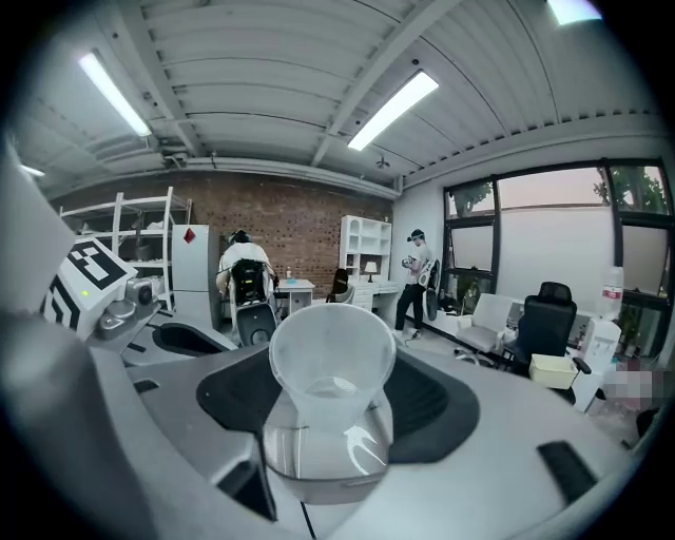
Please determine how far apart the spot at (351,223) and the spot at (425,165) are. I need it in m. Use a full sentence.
The spot at (351,223) and the spot at (425,165) sit about 1.70 meters from each other.
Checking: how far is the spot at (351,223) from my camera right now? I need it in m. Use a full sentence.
The estimated depth of the spot at (351,223) from the camera is 2.76 meters.
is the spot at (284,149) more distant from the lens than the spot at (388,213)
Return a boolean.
False
